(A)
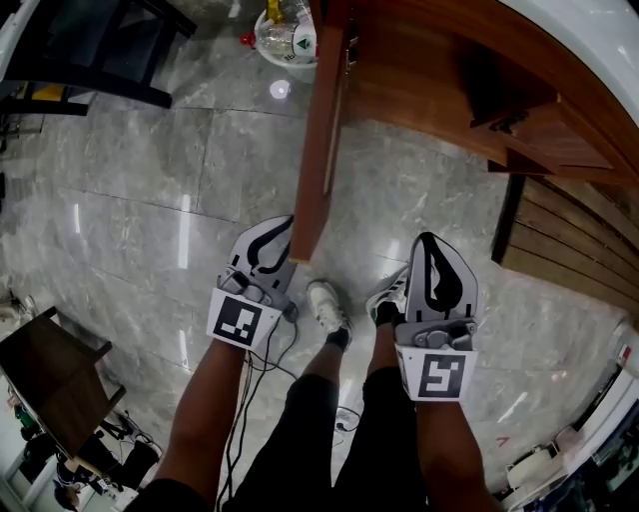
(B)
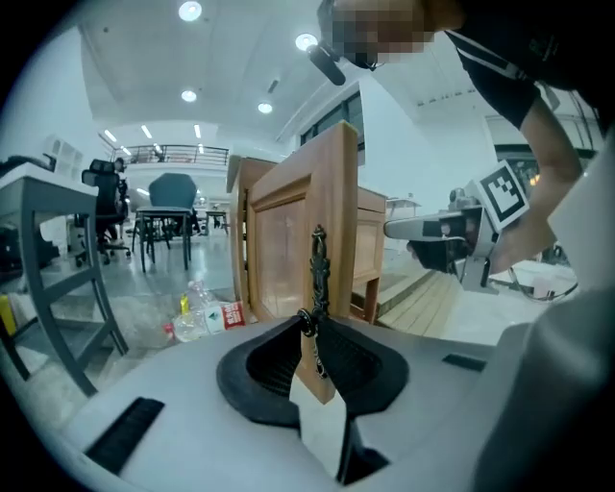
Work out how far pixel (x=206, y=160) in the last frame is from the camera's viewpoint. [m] About 4.63 m.
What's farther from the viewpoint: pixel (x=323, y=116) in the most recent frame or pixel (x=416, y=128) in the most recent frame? Pixel (x=323, y=116) in the most recent frame.
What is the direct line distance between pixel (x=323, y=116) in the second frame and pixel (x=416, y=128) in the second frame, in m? About 3.82 m.
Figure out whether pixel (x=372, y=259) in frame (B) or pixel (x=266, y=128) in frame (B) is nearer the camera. Pixel (x=372, y=259) in frame (B).
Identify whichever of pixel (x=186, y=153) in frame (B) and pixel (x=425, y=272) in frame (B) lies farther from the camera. Pixel (x=186, y=153) in frame (B).
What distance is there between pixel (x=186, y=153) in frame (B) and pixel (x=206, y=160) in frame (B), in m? About 0.91 m.
